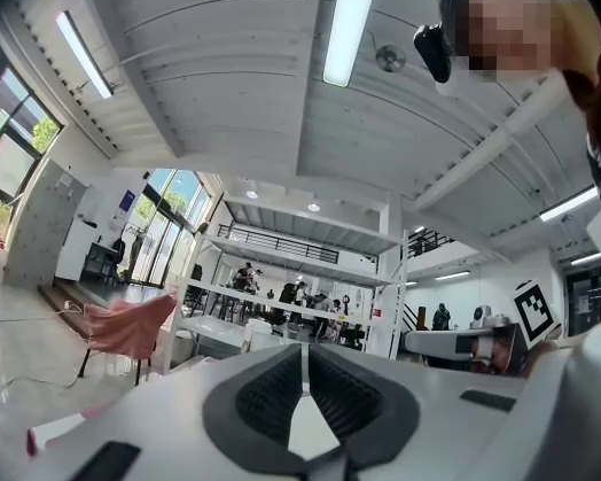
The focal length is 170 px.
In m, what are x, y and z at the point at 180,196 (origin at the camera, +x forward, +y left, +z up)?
(5.547, 4.310, 1.663)

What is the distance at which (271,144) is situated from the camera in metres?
2.207

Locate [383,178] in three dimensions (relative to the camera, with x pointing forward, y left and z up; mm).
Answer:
(2300, -1177, 907)

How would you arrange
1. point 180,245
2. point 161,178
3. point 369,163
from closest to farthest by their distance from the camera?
point 369,163 → point 161,178 → point 180,245

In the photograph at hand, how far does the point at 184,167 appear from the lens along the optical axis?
2451mm

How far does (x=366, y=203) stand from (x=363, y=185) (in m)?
0.276

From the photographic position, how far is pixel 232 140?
2233 millimetres

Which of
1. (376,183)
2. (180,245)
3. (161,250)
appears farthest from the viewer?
(180,245)

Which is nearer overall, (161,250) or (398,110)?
(398,110)

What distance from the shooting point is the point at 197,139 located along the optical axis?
88.65 inches

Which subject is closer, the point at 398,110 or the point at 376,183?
the point at 398,110

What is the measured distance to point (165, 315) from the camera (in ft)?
3.744

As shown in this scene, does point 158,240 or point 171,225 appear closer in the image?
point 158,240

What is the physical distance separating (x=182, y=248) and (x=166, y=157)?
484.4 cm

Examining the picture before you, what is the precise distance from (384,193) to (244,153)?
2.171 m

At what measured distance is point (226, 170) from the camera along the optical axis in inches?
95.93

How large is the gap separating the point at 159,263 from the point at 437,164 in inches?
291.76

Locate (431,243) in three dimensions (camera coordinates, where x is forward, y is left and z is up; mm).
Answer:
(4462, -3930, -19)

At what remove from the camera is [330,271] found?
1.734 metres

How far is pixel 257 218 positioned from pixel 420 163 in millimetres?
2115

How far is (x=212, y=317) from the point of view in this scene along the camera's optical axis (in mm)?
1776

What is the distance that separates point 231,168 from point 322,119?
4.841 ft

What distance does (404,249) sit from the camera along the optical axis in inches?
64.74
